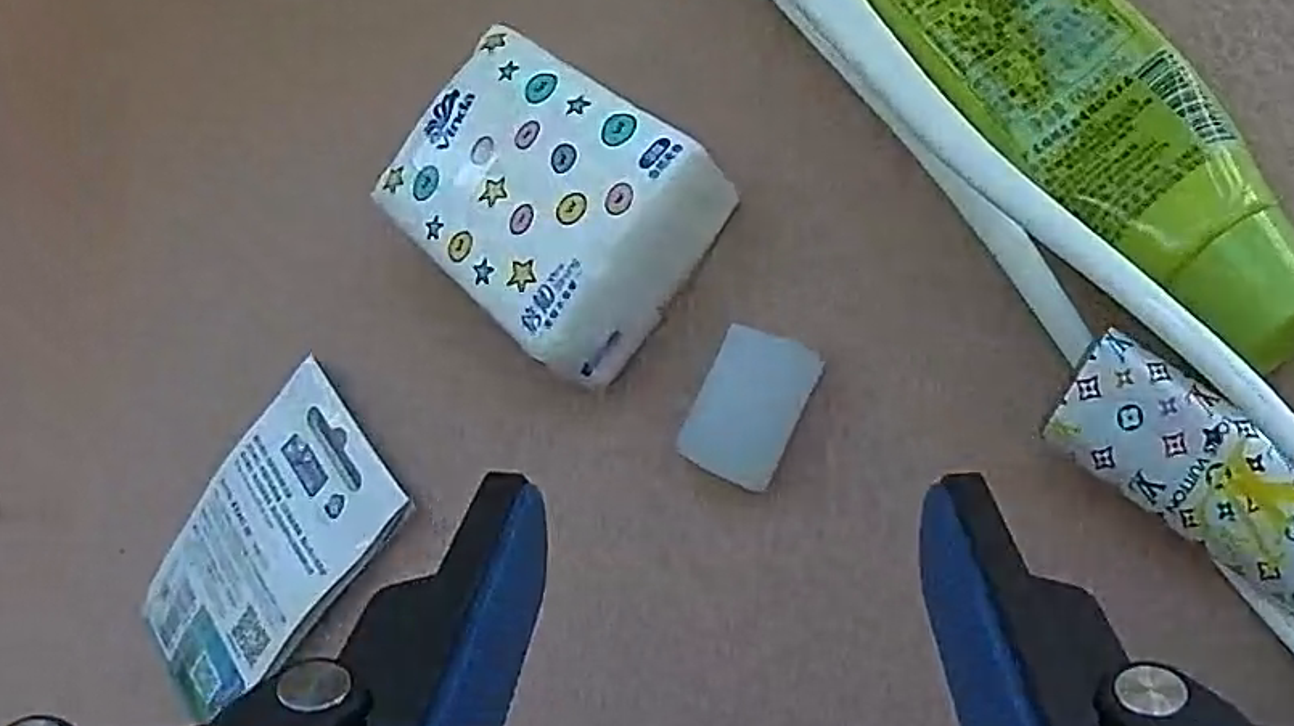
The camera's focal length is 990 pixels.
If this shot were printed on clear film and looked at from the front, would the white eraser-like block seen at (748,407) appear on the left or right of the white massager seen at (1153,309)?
Left
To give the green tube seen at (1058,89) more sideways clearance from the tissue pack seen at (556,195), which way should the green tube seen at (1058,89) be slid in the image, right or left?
Right
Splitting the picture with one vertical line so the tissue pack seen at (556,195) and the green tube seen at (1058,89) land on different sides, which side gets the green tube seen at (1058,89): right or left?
Right
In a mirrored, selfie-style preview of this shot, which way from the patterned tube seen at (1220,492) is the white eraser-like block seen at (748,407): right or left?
Right
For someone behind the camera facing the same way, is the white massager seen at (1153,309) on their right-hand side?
Yes
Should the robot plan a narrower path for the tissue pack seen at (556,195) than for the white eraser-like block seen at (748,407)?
No
